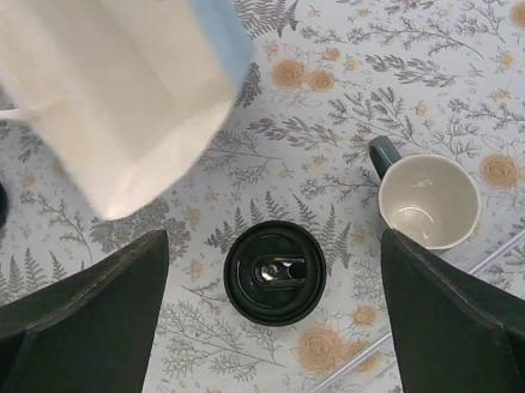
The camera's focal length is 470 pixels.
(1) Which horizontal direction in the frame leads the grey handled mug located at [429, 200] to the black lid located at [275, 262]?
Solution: Left
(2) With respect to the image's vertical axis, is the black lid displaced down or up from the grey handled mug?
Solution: Down
